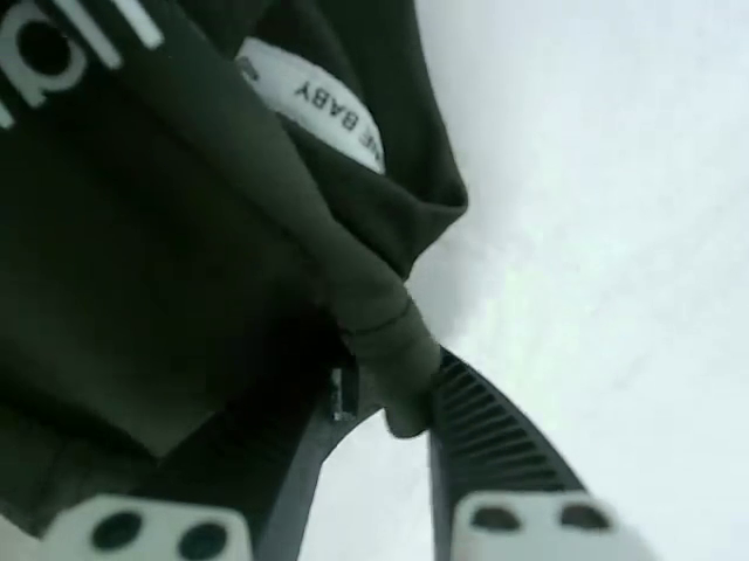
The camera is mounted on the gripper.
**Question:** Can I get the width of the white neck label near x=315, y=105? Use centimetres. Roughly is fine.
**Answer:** 1 centimetre

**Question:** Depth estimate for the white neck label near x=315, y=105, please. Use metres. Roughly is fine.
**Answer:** 0.09 metres

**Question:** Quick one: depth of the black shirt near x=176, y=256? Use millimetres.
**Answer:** 112 millimetres

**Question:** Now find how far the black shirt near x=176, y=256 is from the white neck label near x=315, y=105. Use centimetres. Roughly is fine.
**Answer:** 5 centimetres

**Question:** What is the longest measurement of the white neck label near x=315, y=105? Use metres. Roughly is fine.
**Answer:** 0.03 metres

